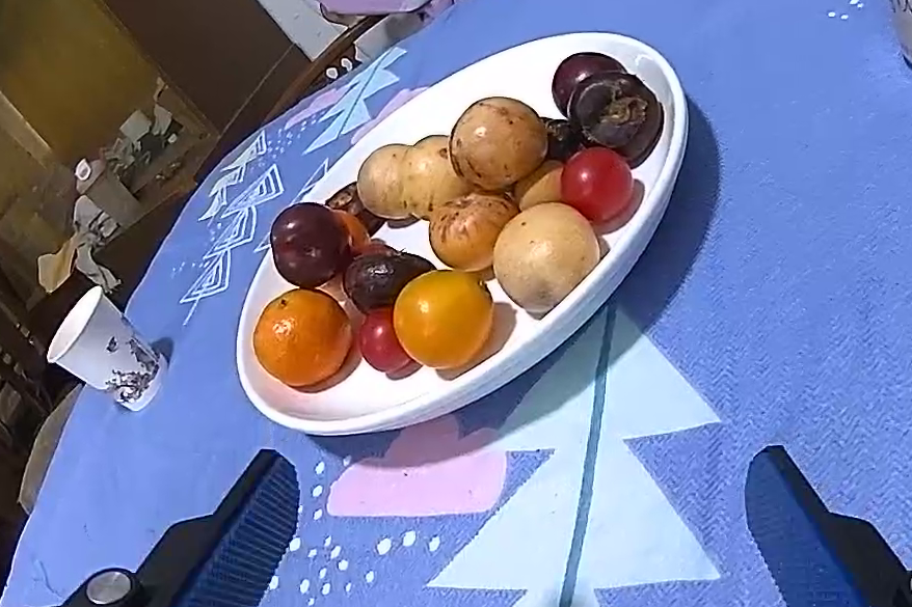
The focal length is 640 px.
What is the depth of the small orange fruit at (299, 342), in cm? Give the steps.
True span: about 4.6 cm
Endpoints: (280, 381), (325, 293)
Span in the image = sqrt((325 - 280)^2 + (381 - 293)^2) = 99 px
Distance from the camera = focal length * true span / span in the image = 640 * 4.6 / 99 = 29.7 cm
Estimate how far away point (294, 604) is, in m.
0.23
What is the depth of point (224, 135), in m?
1.19
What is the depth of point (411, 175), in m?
0.31
